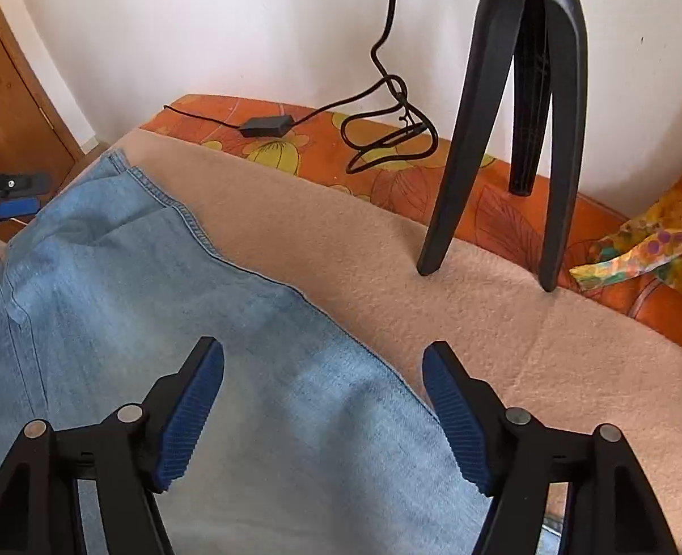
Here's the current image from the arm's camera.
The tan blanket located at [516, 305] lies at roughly 171mm from the camera.
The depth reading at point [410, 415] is 147mm.
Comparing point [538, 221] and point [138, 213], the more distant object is point [138, 213].
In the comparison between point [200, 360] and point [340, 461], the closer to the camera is point [200, 360].
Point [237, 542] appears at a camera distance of 124mm.
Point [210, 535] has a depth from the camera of 127mm.
